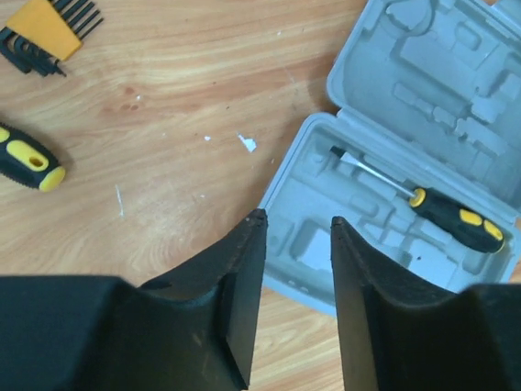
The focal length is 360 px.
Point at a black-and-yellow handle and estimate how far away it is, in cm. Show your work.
Location: (27, 161)
Edge pixels: (16, 181), (36, 141)
Size in the image = √((36 − 16)² + (181 − 141)²) = 45 px
Real size ≈ 2.5 cm
Depth = focal length × real size / size in the image = 360 × 2.5 / 45 = 20.0 cm
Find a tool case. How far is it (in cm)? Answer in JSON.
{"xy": [455, 105], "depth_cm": 27.3}
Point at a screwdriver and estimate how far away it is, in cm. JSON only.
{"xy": [473, 230], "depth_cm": 26.1}
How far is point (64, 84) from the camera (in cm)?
22.4
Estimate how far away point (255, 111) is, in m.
0.251
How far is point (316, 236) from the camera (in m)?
0.258
